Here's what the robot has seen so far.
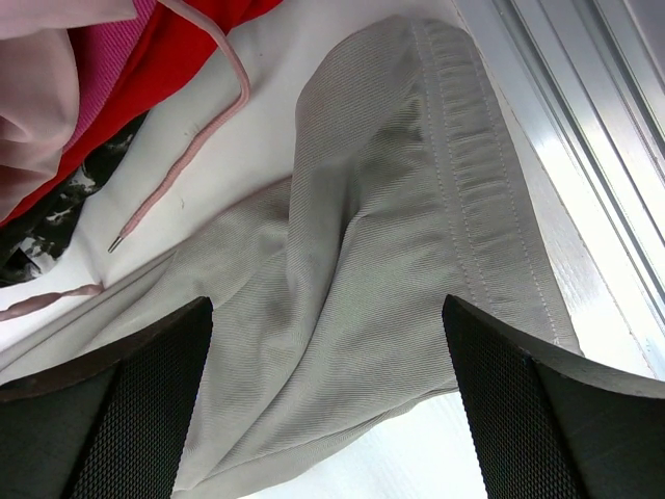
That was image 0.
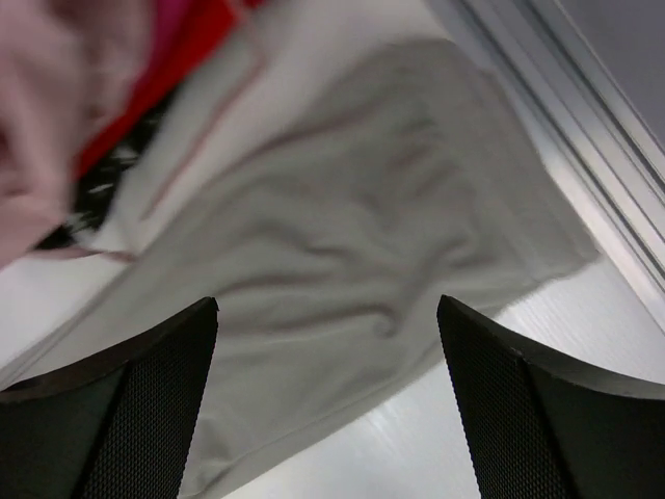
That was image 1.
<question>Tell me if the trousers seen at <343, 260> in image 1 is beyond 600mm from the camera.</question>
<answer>no</answer>
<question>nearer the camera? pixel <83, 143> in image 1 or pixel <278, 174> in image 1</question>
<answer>pixel <83, 143> in image 1</answer>
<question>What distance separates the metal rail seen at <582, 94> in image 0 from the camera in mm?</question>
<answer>about 190mm</answer>
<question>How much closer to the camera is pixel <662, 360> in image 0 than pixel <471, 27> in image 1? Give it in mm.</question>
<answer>34mm</answer>
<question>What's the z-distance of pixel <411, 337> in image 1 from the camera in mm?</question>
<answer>about 273mm</answer>
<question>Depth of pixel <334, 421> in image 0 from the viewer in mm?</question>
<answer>about 252mm</answer>
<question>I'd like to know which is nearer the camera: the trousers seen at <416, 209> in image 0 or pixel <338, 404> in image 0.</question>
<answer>the trousers seen at <416, 209> in image 0</answer>
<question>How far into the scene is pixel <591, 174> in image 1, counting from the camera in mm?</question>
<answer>about 249mm</answer>
